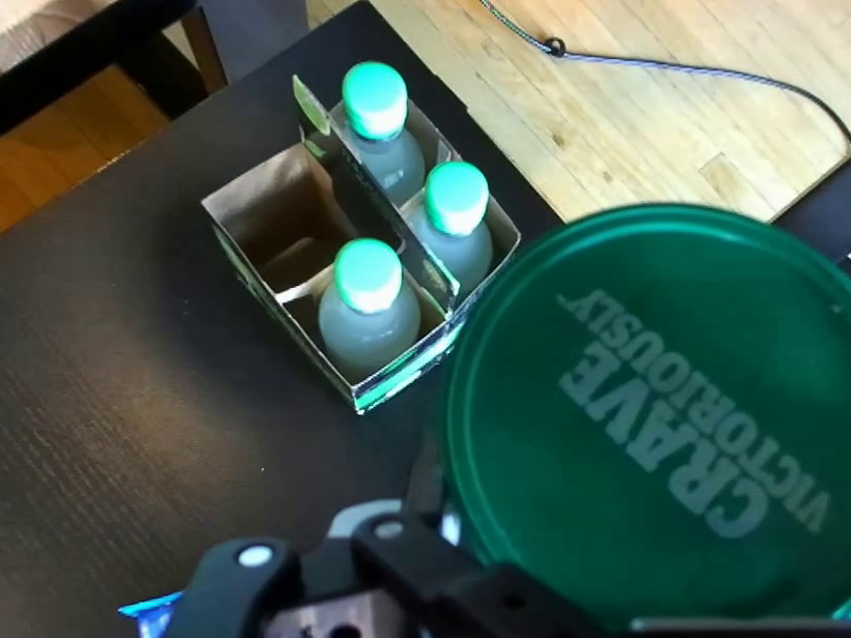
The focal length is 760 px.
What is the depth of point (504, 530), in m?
0.13
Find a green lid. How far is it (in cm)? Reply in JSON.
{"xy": [455, 184], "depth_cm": 30.7}
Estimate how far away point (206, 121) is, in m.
0.47
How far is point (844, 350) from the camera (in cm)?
14.6
